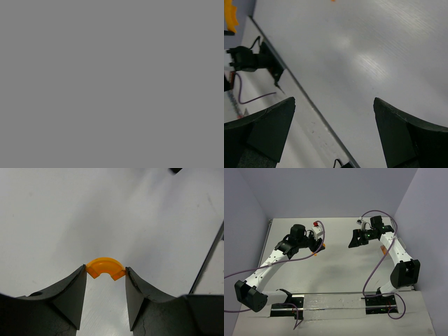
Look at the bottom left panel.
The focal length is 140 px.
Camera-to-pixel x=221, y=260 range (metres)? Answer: 0.396 metres
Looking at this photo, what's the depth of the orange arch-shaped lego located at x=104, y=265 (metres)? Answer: 0.141 metres
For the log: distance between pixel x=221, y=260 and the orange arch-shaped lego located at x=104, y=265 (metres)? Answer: 0.417 metres
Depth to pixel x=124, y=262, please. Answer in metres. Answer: 0.389 metres
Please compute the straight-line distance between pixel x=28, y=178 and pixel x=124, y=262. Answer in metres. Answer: 0.396 metres
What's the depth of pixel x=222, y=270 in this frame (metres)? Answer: 0.391 metres
